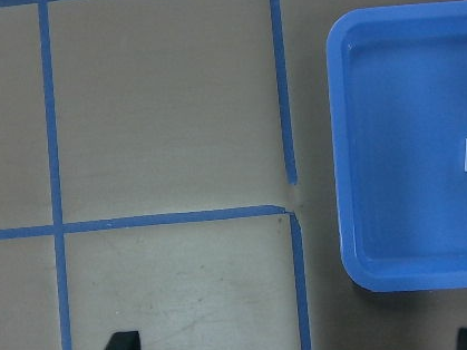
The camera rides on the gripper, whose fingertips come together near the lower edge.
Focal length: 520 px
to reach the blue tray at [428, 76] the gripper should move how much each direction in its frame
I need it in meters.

Right by 0.153 m, then up by 0.093 m, then forward by 0.362 m.

